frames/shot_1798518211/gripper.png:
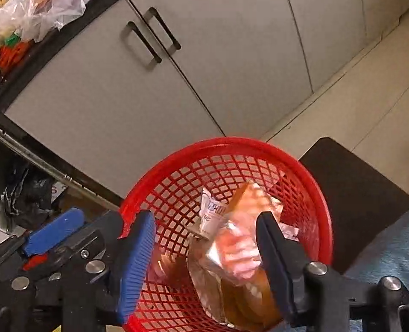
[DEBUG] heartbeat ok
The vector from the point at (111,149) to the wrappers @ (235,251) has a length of 0.54 metres.
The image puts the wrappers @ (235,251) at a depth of 0.24 metres.
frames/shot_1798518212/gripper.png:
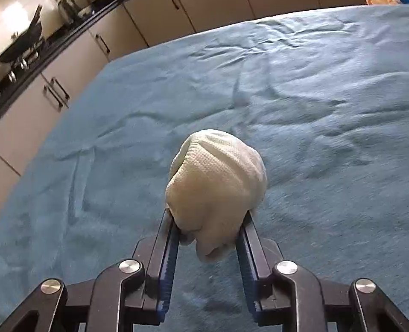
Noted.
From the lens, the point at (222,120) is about 0.24 metres away.
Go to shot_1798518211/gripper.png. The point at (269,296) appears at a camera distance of 0.21 metres.
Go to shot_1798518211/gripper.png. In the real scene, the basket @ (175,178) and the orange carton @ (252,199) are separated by 0.08 metres, point to point.
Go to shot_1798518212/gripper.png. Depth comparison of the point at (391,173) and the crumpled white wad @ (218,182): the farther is the point at (391,173).
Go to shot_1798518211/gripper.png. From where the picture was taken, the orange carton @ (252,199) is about 0.27 metres away.
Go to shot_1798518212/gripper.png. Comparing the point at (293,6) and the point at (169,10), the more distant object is the point at (169,10).
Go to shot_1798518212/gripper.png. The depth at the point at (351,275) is 0.12 metres.
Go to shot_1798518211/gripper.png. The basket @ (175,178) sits 0.28 metres from the camera.
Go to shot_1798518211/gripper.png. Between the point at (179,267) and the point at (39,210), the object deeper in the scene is the point at (39,210).
